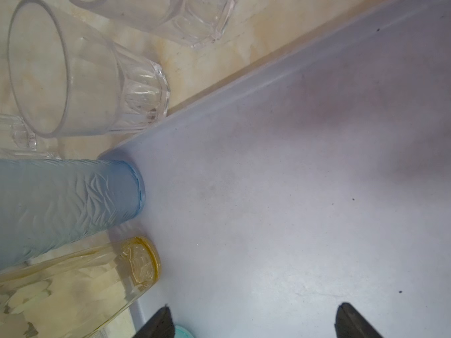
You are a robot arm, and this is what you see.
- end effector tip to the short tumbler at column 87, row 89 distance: 167 millimeters
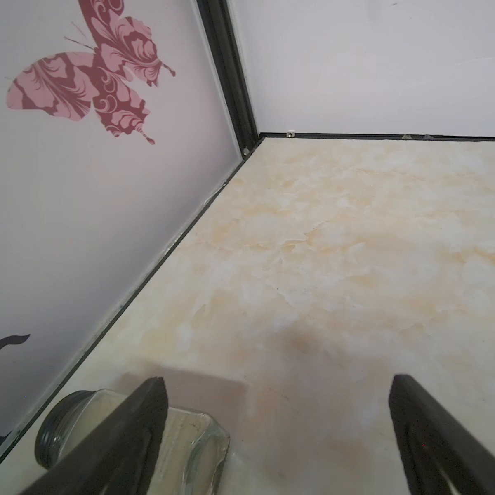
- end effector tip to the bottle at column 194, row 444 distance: 82 millimeters
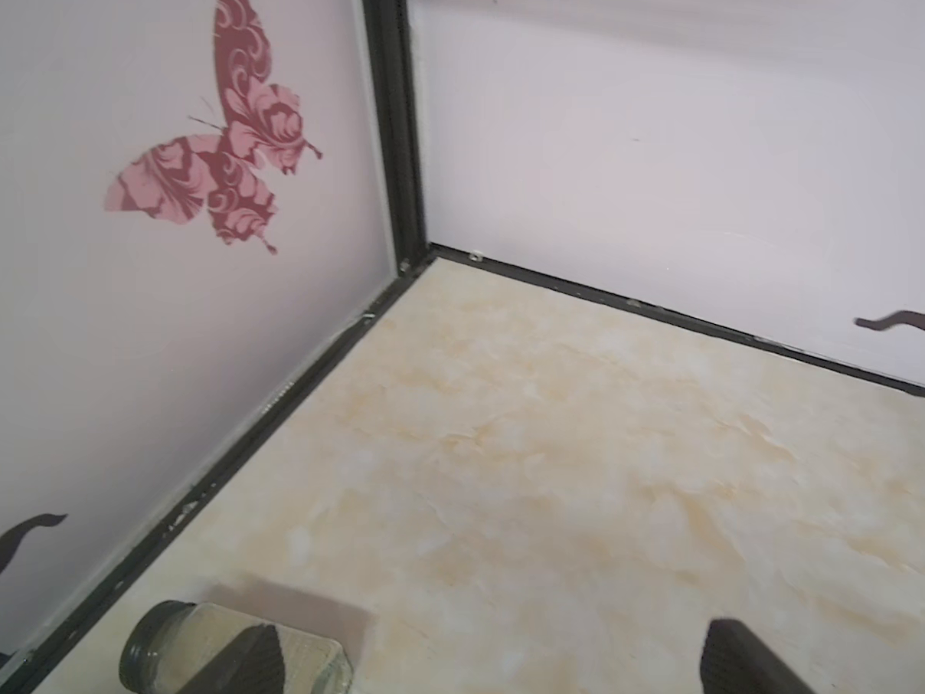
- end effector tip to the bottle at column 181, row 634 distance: 238 millimeters
